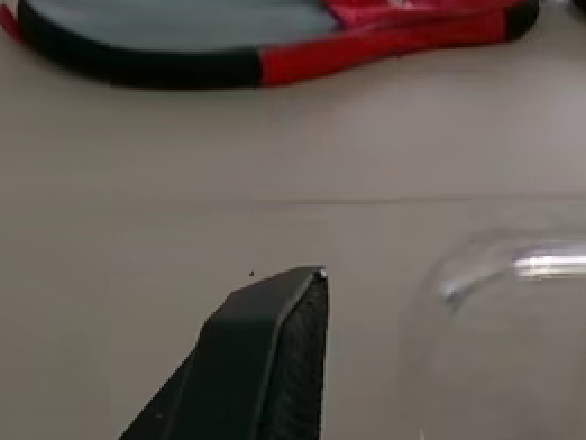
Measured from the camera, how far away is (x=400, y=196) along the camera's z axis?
319 mm

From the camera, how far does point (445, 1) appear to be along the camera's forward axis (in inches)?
17.97

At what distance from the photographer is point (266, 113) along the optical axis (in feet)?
1.265

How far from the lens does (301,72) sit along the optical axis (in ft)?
1.337

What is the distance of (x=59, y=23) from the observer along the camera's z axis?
42.0 centimetres

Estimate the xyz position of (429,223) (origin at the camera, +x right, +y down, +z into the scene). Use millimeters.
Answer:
(47, 1, 300)

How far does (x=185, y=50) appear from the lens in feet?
1.299

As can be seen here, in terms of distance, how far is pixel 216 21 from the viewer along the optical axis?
43.4 cm

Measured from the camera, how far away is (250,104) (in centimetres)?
39.2

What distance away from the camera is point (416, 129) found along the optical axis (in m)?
0.376

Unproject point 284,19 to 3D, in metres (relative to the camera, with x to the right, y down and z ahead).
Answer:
(-0.002, -0.097, 0.440)
